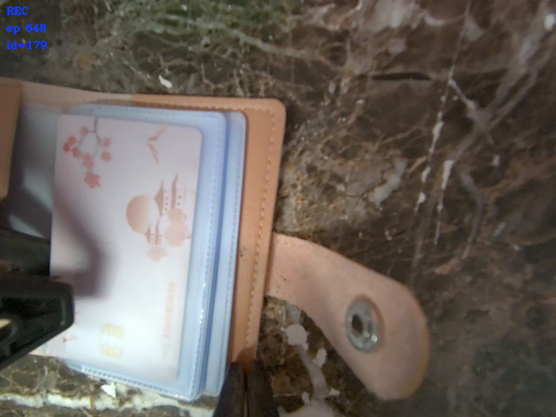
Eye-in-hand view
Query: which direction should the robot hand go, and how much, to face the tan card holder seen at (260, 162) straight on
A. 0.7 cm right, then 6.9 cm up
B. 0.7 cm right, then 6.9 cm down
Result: A
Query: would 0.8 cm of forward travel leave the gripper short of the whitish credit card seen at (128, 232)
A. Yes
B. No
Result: A
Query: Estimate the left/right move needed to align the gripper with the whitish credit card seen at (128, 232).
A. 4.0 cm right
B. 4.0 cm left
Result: B
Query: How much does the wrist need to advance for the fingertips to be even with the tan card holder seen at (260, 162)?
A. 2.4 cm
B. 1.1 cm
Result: A
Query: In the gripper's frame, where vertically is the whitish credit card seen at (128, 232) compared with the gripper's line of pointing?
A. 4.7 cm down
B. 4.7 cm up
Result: B
